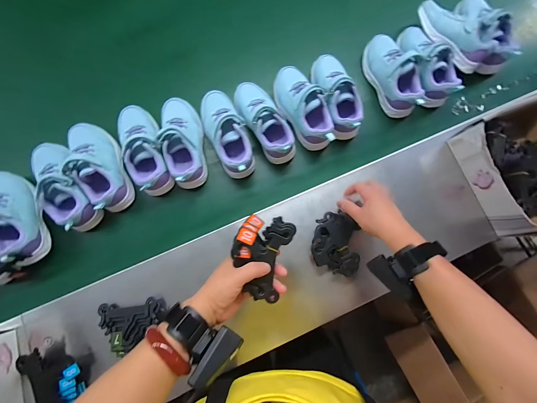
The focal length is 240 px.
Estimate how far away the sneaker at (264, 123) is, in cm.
50.2
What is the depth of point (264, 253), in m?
0.338
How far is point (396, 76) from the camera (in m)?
0.498
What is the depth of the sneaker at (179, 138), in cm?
48.4
